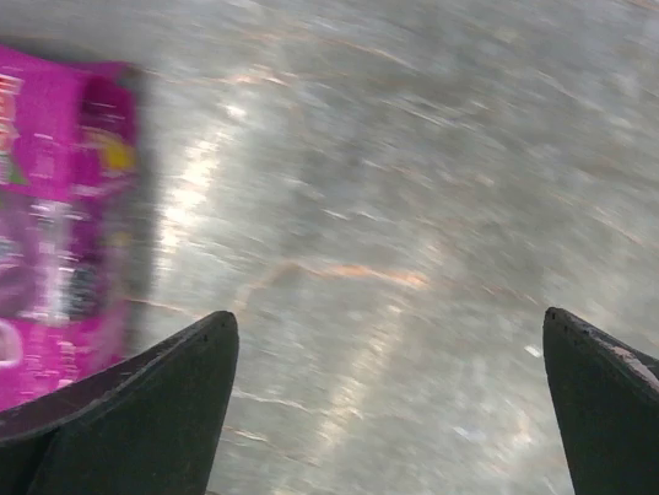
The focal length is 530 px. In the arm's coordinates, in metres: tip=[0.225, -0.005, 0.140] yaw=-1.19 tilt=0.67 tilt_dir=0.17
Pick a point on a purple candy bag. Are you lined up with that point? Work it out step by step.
Purple candy bag: at (1, 127)
Spot straight below the gripper: (348, 236)
Error right in the image ≈ -0.128 m
Error up in the image ≈ 0.056 m
Image right, in the arm's axes = (cos(yaw), sin(yaw)) = (cos(-1.19), sin(-1.19)) = (0.372, -0.928)
Image up, in the arm's axes = (-sin(yaw), cos(yaw)) = (0.928, 0.372)
Move = error right * image right + error up * image up = -0.128 * (0.372, -0.928) + 0.056 * (0.928, 0.372) = (0.004, 0.140) m
Target = tip + move = (0.225, -0.005) + (0.004, 0.140) = (0.229, 0.135) m
Distance to move = sqrt(0.004^2 + 0.140^2) = 0.140 m
Lined up (within 0.02 m)? 0.140 >= 0.02, so no
